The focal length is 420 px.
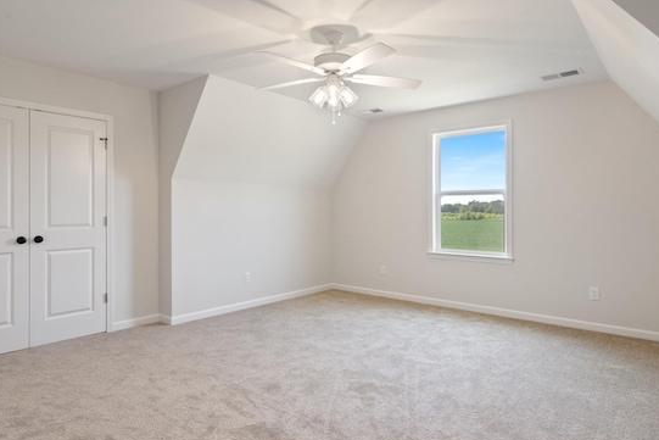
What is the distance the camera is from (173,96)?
4.30 meters

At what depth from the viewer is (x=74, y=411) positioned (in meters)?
2.45

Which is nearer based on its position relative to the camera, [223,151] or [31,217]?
[31,217]

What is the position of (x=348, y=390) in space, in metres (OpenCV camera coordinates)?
(0.13, 1.13, 2.76)

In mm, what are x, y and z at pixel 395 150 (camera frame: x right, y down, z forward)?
(881, -929, 5575)

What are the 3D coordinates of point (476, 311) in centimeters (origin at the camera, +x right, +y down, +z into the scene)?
(172, 107, 487)

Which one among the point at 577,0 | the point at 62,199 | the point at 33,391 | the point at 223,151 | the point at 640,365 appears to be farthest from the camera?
the point at 223,151

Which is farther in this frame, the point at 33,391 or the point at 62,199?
the point at 62,199

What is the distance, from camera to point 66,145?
12.6 ft

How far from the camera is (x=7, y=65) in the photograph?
3.47 meters

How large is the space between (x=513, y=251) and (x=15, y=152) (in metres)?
4.95

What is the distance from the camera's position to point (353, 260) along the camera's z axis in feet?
20.0

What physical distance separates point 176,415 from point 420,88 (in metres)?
3.58

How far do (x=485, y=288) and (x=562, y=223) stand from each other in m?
1.09

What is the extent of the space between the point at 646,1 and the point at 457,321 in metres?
3.39

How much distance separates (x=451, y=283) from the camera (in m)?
5.10

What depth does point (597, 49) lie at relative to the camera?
10.3ft

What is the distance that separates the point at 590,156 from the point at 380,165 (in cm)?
246

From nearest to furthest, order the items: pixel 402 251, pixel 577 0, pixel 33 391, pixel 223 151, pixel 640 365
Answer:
pixel 577 0 → pixel 33 391 → pixel 640 365 → pixel 223 151 → pixel 402 251

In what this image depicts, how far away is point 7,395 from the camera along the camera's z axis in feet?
8.72

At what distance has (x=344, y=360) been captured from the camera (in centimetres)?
333

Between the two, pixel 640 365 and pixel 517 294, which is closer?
pixel 640 365

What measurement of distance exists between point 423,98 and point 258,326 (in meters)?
3.04
